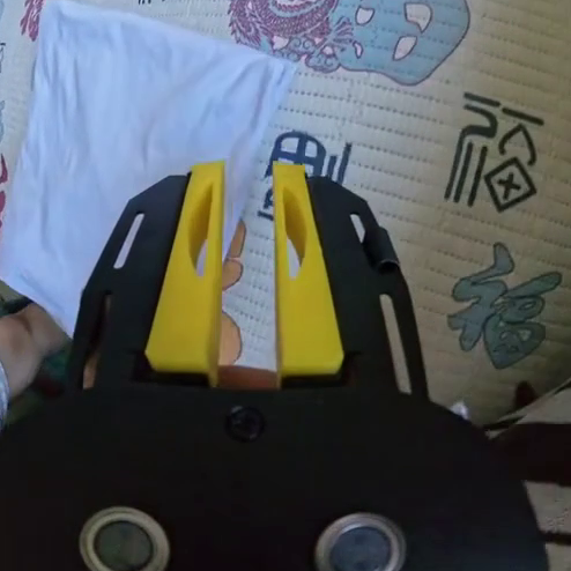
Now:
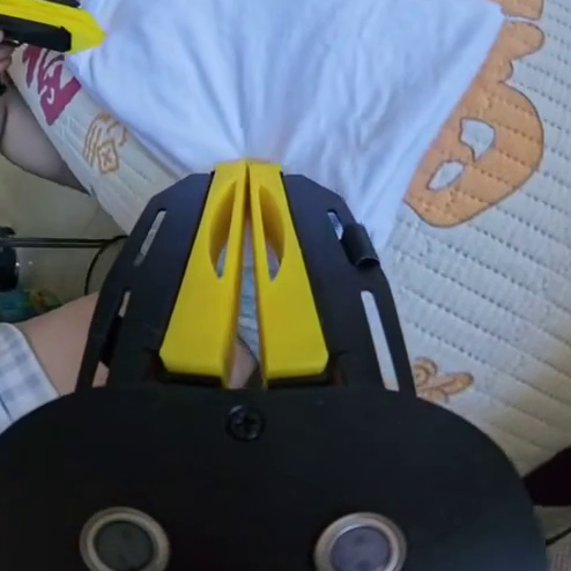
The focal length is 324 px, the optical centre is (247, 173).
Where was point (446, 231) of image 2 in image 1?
hidden
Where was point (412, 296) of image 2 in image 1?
hidden
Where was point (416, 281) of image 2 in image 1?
hidden
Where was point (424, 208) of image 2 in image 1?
hidden
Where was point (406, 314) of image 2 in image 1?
hidden
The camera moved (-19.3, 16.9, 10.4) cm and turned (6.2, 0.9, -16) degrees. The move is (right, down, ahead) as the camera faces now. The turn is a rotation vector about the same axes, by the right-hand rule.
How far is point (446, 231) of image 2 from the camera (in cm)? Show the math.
Same point in image 1: hidden, so can't triangulate
Depth ≈ 13.3 cm
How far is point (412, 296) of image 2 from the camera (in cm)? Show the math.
Same point in image 1: hidden, so can't triangulate
Depth ≈ 13.3 cm
